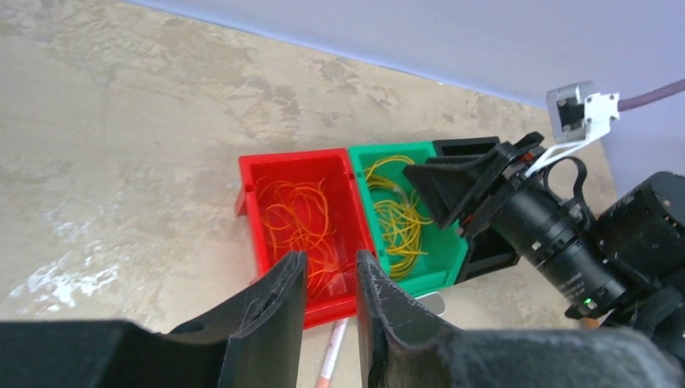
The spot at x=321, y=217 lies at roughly 0.44 m from the camera.
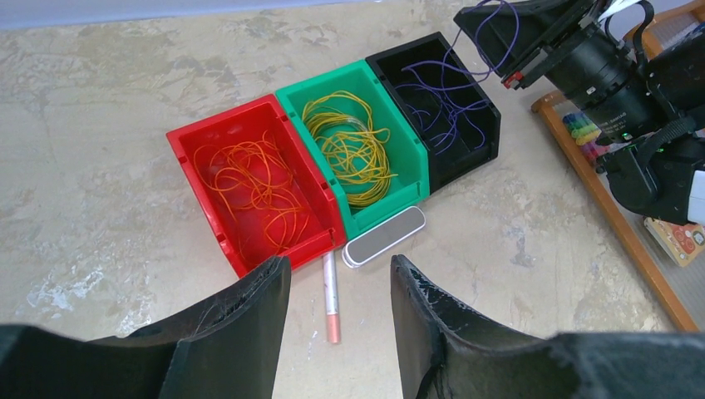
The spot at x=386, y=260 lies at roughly 0.44 m from the camera.
